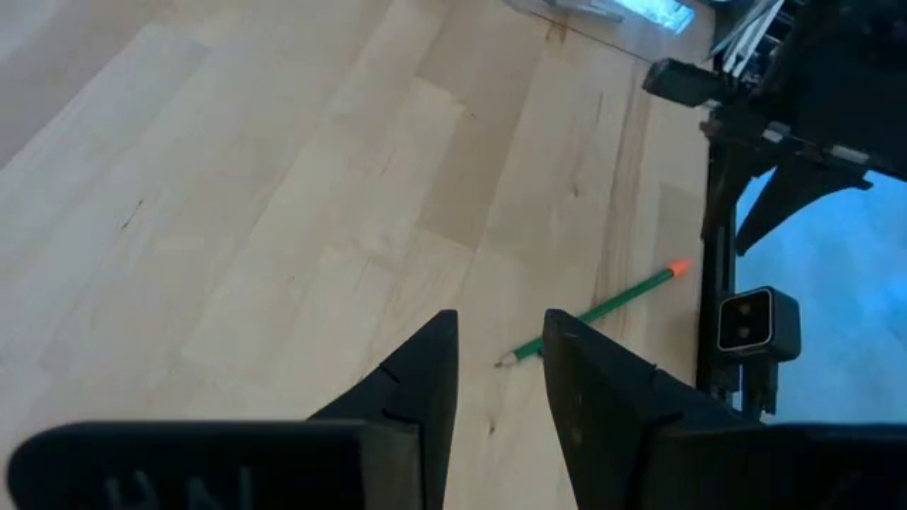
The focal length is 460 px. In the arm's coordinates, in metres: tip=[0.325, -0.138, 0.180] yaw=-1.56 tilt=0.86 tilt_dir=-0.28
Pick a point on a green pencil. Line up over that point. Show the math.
Green pencil: at (675, 269)
Where the gripper would land: (377, 429)
Error right in the picture ≈ 0.226 m
Error up in the picture ≈ 0.126 m
Picture right, in the arm's axes = (cos(yaw), sin(yaw)) = (cos(-1.56), sin(-1.56)) = (0.011, -1.000)
Picture up, in the arm's axes = (-sin(yaw), cos(yaw)) = (1.000, 0.011)
Move = error right × picture right + error up × picture up = 0.226 × (0.011, -1.000) + 0.126 × (1.000, 0.011) = (0.128, -0.225) m
Target = tip + move = (0.325, -0.138) + (0.128, -0.225) = (0.453, -0.363) m
Length of the move = √(0.128² + (-0.225)²) = 0.259 m
Already lined up (within 0.02 m)? 0.259 ≥ 0.02, so no
